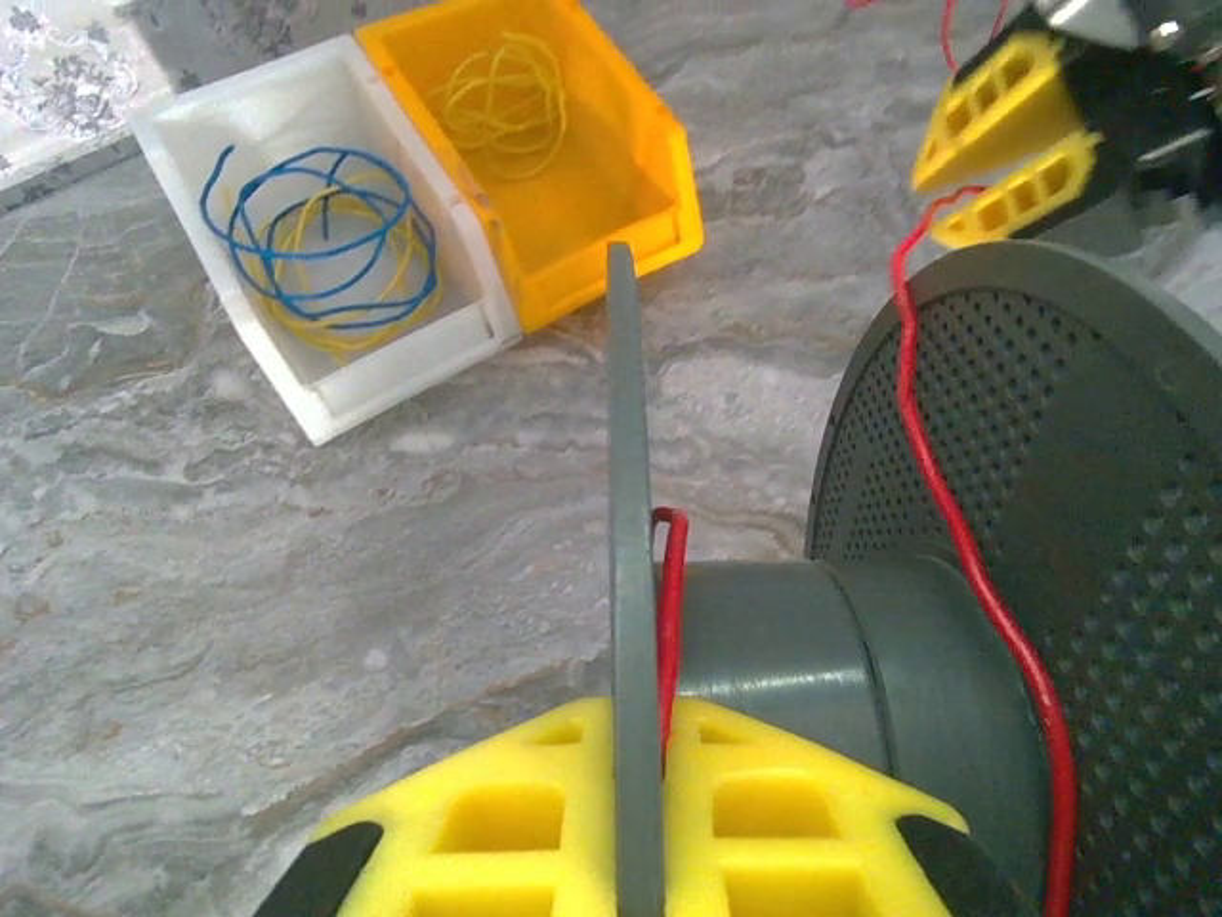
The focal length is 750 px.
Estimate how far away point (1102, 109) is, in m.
0.257
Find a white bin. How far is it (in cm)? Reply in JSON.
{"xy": [319, 96], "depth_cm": 40.5}
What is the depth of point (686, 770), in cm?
7.2
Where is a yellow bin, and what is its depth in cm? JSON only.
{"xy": [613, 182], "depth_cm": 46.6}
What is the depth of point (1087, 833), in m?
0.099
